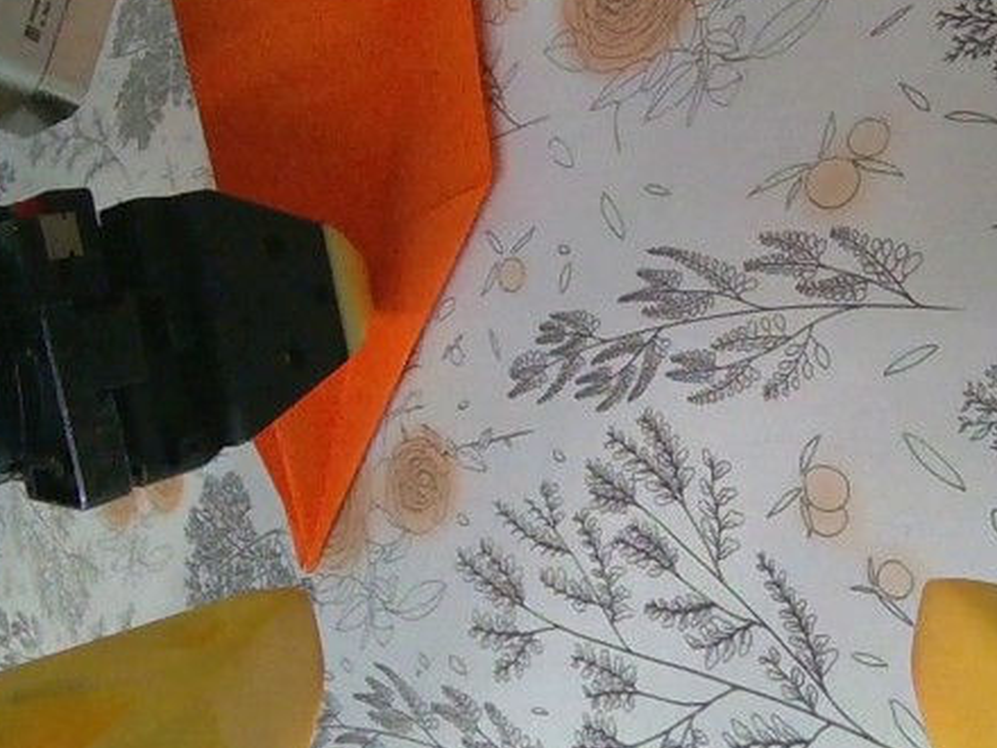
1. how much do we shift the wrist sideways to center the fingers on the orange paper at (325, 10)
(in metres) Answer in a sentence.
The left/right displacement of the orange paper at (325, 10) relative to the tool tip is 0.080 m to the left.
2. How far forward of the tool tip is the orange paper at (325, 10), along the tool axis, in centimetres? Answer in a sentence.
The remaining forward travel before the fingers are even with the orange paper at (325, 10) is 19.1 cm.
